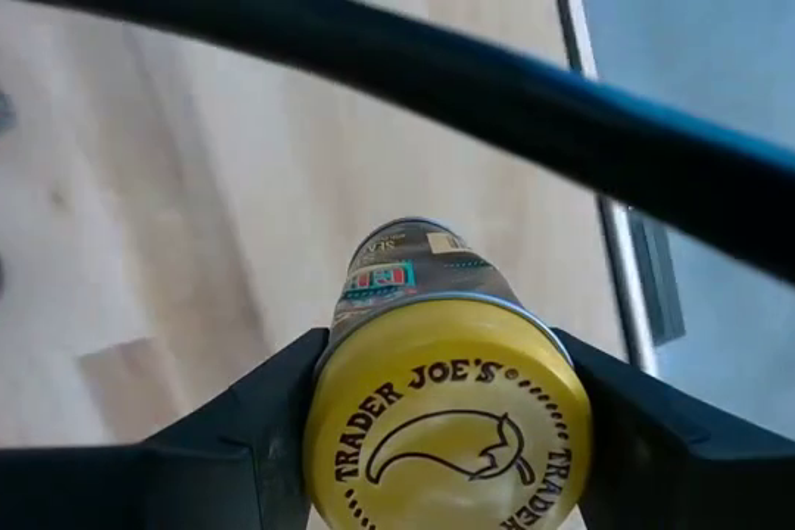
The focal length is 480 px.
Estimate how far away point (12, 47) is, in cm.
25.0
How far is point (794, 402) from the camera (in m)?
1.28
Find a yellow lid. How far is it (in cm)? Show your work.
Pixel: (340, 405)
Edges: (309, 415), (589, 415)
Apparent span = 589 - 309 = 280 px
Actual span: about 4.5 cm
Depth = focal length * actual span / apparent span = 480 * 4.5 / 280 = 7.7 cm
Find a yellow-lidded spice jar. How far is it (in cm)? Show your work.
Pixel: (448, 398)
Edges: (317, 374), (576, 374)
Apparent span = 576 - 317 = 259 px
Actual span: about 4.3 cm
Depth = focal length * actual span / apparent span = 480 * 4.3 / 259 = 8.0 cm
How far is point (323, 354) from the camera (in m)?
0.08
